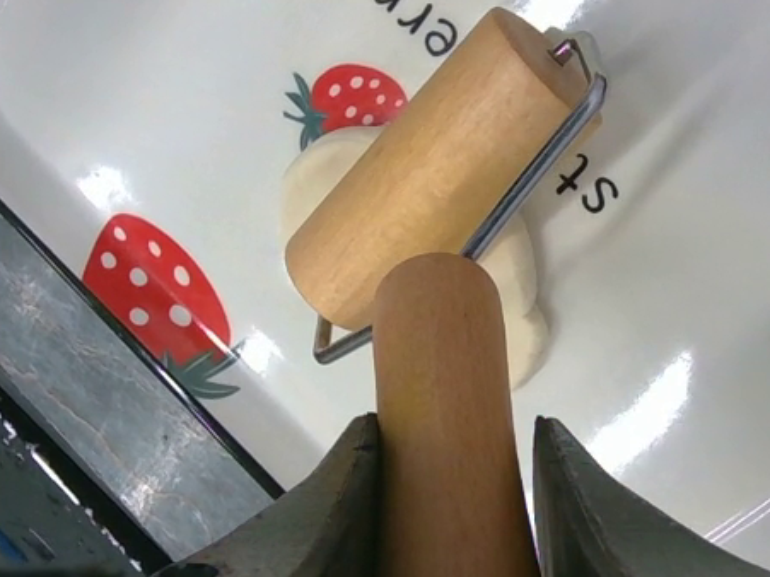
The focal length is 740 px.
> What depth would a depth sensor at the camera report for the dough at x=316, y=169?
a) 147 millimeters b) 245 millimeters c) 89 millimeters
b
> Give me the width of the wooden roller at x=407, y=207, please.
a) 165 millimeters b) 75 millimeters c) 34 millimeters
c
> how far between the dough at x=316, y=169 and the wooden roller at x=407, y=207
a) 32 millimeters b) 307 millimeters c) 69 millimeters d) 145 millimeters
c
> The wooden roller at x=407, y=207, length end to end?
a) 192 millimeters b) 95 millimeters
b
